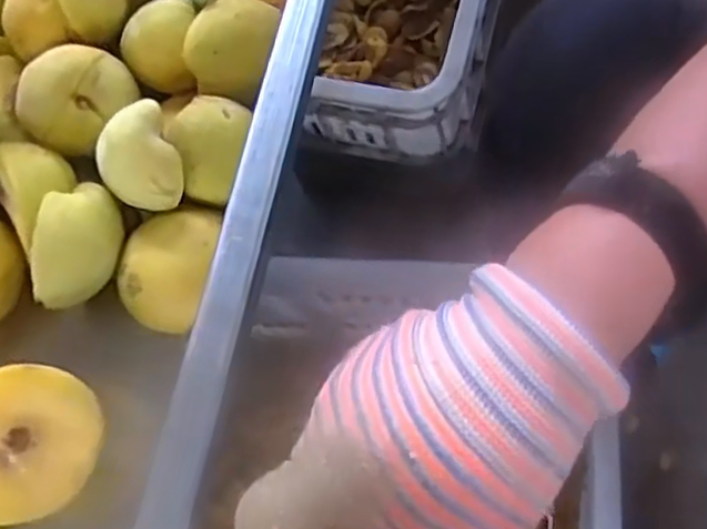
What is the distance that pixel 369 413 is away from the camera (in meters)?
0.243

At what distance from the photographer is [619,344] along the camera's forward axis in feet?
0.803

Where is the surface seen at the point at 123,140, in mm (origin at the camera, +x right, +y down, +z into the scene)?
(-108, -63, 385)

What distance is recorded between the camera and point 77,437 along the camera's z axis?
1.243 ft

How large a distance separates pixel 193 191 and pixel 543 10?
0.678 feet

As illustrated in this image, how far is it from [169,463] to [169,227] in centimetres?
11.3

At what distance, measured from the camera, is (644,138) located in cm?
27.6

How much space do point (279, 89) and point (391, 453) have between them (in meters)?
0.213

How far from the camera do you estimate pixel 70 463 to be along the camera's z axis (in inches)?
14.86

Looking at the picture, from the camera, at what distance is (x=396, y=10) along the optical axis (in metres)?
0.703

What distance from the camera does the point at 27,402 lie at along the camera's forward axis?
0.377 metres

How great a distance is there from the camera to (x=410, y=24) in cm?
70.2

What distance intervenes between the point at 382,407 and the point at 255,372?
510mm

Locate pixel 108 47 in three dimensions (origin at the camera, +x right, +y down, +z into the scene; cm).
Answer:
(-13.5, -12.5, 43.8)

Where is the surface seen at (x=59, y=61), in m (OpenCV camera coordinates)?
(-0.147, -0.107, 0.404)

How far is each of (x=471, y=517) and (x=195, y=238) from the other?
21.7cm

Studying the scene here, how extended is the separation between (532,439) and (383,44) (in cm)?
51.4

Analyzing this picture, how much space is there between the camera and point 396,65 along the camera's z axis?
697 millimetres
